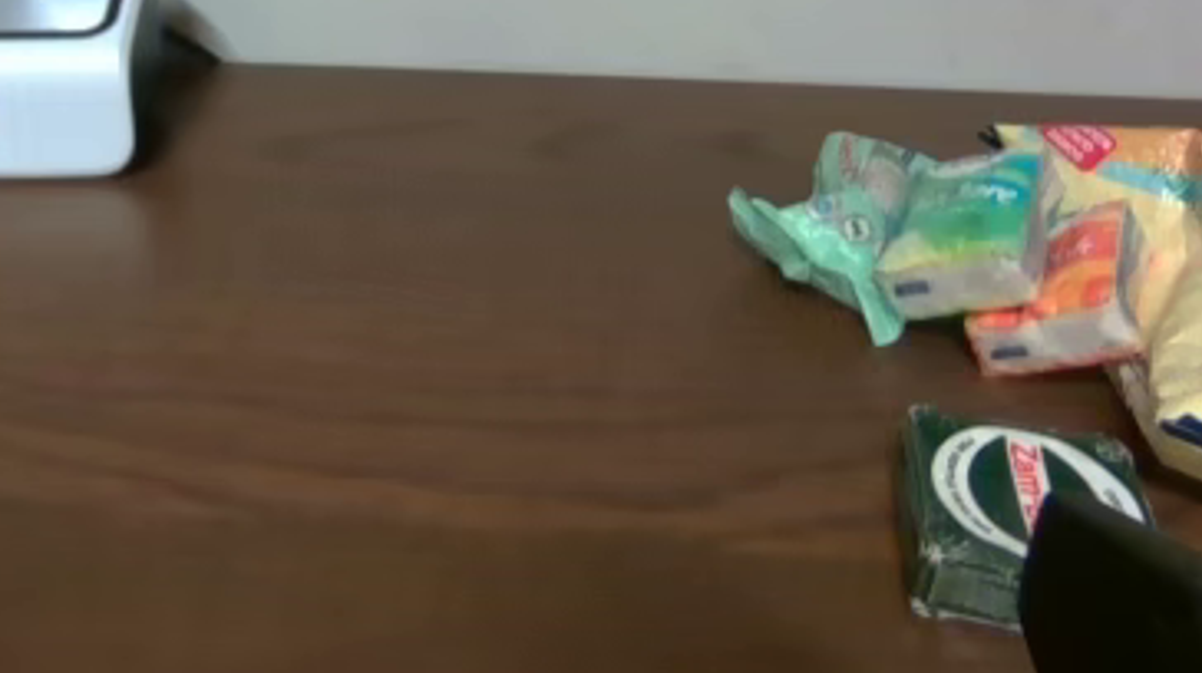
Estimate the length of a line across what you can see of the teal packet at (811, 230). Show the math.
Actual size ≈ 5.9 cm
Edge pixels: (733, 218), (887, 243)
Size in the image = √((887 - 733)² + (243 - 218)²) = 156 px
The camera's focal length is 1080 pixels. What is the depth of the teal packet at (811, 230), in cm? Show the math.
Distance from the camera = focal length · actual size / size in the image = 1080 · 5.9 / 156 = 40.8 cm
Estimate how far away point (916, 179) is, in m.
0.435
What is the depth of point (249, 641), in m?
0.290
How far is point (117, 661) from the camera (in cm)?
28.3
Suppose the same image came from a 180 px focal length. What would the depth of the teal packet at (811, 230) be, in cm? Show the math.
Distance from the camera = focal length · actual size / size in the image = 180 · 5.9 / 156 = 6.8 cm
